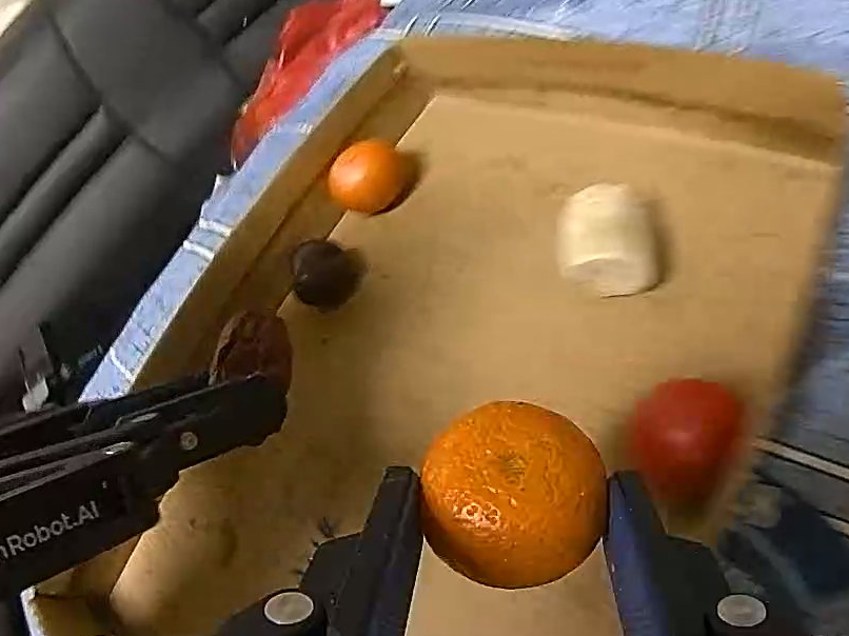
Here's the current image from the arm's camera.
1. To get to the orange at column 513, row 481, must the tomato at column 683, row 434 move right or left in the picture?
Left
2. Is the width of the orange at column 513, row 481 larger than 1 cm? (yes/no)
Yes
